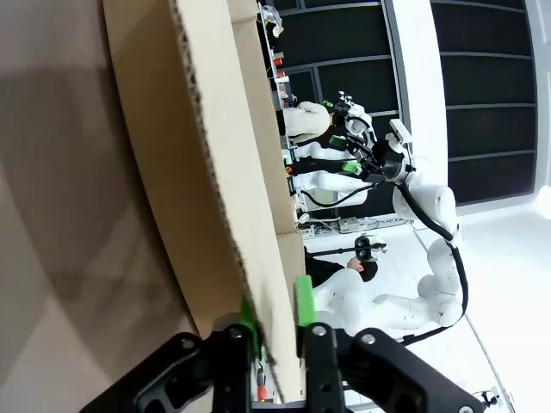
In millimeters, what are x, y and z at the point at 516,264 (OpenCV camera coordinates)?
(3285, 726, 3299)

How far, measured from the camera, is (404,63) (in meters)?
3.689

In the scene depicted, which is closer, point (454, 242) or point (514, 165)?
point (454, 242)

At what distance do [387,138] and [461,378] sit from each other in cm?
276.8

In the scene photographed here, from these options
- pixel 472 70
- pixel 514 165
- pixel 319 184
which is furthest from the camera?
pixel 514 165

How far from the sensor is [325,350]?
0.098 meters

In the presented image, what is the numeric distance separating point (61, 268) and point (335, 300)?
0.865 meters

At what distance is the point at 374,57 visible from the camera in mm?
3848

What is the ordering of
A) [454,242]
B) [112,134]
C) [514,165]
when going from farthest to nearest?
[514,165] → [454,242] → [112,134]

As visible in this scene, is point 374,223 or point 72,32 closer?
point 72,32

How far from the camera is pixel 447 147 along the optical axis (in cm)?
417.4

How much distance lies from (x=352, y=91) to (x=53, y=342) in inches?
179.97

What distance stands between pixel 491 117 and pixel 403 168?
457.9 centimetres

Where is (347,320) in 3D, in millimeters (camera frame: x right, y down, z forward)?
(210, 318, 854)

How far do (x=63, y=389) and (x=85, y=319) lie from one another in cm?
4.4

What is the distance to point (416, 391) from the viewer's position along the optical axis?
0.248 feet

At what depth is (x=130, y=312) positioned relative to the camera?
0.192 meters

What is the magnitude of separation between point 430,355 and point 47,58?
337.5 cm

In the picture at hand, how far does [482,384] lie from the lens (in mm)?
2109

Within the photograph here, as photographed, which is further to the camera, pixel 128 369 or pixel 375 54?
pixel 375 54

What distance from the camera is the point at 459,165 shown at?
4.306 meters

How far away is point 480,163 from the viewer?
4.246 meters

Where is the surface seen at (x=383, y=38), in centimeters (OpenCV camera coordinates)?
(151.0, -241.0, 371.4)
